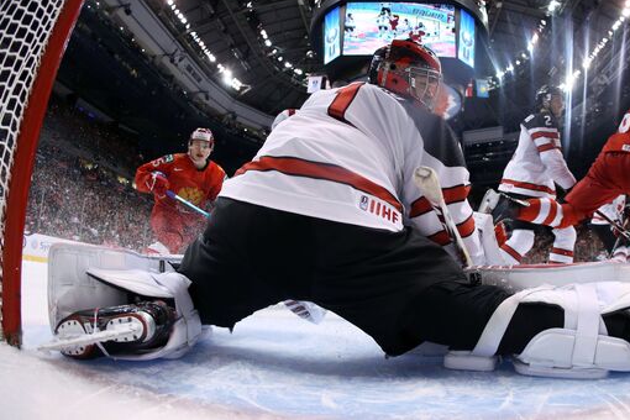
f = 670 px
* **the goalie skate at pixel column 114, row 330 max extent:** 0.32 m
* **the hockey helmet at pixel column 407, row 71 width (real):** 0.24 m
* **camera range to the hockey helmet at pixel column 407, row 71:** 2.13 m
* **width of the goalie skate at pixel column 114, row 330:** 0.11 m
